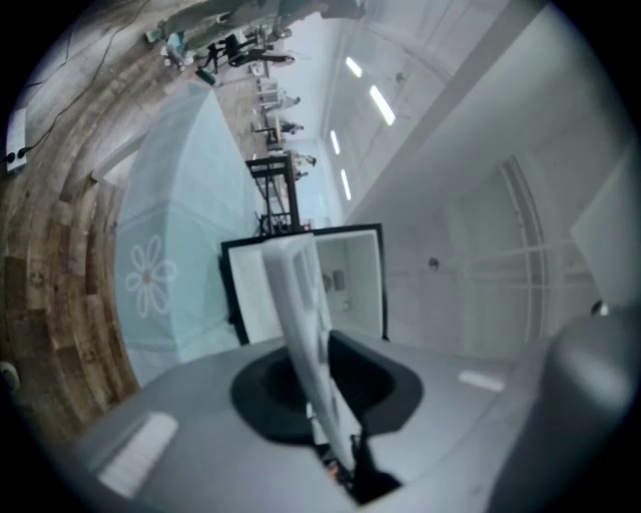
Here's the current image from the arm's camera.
- How far apart, point to point, are the point located at [350, 282] and pixel [247, 296] in millimeters?
- 398 mm
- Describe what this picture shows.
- A sideways wide-angle view from a gripper shows a long white object in front of a black-edged box with a pale interior, in a large bright room with people in the background.
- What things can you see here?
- I can see a long white object, a black-edged box, a light blue cloth with a white flower, a wood-look floor, ceiling lights, a dark cable and some people.
- Depth to pixel [422, 281], please. In millimeters, please.
- 2115 mm
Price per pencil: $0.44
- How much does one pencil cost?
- One pencil costs $0.44.
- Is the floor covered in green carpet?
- No, it isn't.
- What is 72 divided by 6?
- 72 divided by 6 is 12.
- At what distance from the camera does the point located at [350, 282] appear in millimeters?
- 625 mm
